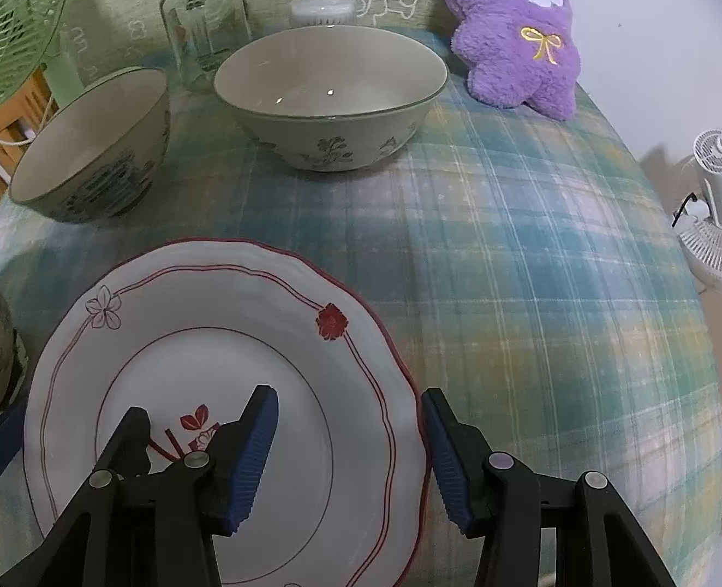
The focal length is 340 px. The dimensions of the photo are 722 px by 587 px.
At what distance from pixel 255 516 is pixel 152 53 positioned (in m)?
0.497

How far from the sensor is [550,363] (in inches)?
6.05

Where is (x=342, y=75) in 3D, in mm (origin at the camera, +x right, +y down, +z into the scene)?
(-10, -144, 189)

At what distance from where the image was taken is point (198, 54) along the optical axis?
0.207 m

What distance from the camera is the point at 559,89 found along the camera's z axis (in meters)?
0.227

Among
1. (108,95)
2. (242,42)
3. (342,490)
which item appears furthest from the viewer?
(242,42)

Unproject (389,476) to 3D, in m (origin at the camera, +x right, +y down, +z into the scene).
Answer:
(0.010, 0.058, 0.096)

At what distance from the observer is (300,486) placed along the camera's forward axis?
0.367 ft

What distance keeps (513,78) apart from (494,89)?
0.87 inches

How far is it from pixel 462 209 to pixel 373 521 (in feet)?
0.562

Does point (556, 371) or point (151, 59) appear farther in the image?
point (151, 59)

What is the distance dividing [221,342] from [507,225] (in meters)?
0.172

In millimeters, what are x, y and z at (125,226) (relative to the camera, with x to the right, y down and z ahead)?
(-156, -47, 181)

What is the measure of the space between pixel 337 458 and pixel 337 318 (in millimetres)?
53

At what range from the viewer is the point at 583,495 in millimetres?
56

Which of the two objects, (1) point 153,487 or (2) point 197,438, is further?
(2) point 197,438

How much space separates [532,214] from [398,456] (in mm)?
175

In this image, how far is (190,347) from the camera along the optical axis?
0.136 metres

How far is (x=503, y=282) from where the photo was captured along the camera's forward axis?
17.3 cm

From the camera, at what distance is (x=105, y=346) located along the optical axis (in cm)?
12.1

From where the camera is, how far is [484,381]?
0.149 m

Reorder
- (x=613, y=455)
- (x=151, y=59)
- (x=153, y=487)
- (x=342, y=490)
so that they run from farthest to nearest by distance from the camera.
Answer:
(x=151, y=59)
(x=613, y=455)
(x=342, y=490)
(x=153, y=487)

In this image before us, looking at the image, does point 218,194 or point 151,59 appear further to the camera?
point 151,59
